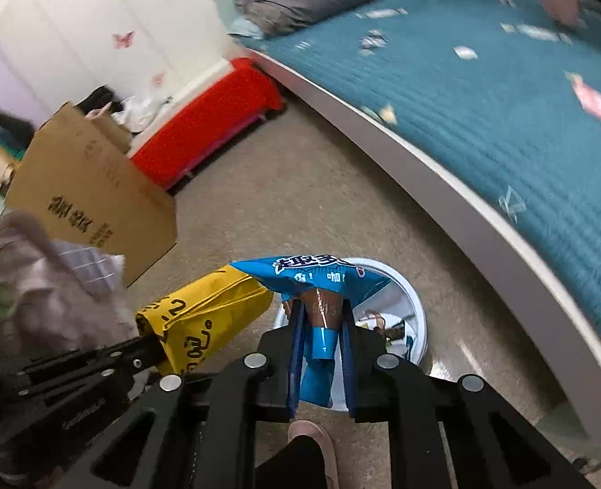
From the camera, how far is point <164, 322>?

13.8 cm

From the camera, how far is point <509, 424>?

4.3 cm

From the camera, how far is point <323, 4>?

70.1 cm

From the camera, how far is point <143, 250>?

114.7 cm

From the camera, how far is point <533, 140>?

21.7 cm

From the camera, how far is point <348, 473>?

48.0 cm

